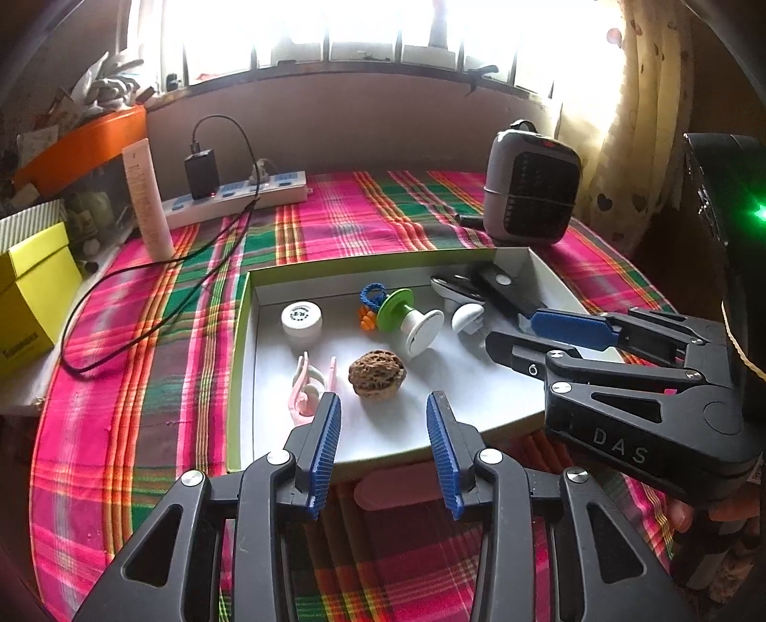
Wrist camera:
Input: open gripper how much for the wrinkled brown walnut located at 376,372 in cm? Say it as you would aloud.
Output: Three centimetres.
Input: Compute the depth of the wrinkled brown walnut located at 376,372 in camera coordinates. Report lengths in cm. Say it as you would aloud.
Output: Fifteen centimetres.
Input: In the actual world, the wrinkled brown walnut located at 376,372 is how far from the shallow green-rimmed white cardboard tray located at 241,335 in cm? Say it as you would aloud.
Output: Eight centimetres.
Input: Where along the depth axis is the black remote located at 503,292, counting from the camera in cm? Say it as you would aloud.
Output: Twenty-one centimetres.
